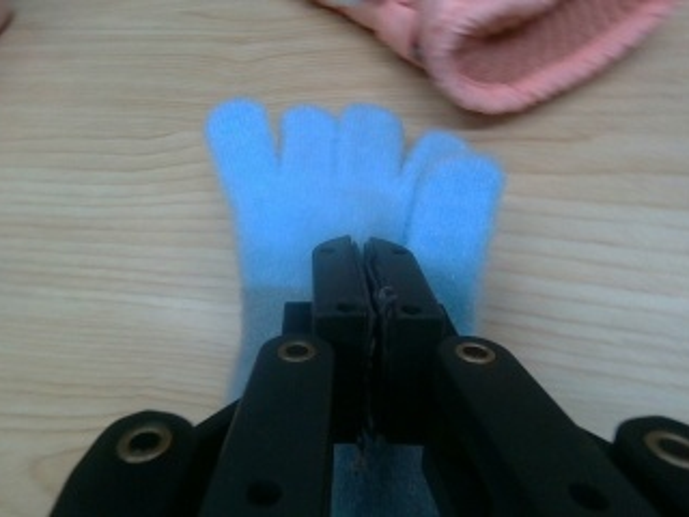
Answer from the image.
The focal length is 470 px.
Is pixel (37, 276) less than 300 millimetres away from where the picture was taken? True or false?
true
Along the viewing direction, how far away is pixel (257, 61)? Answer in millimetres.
212 millimetres
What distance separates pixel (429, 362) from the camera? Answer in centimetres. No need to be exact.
7 centimetres
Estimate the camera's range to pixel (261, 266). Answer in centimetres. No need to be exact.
10 centimetres
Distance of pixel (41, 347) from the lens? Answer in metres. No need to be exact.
0.14 metres
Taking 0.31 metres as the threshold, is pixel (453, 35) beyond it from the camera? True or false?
false
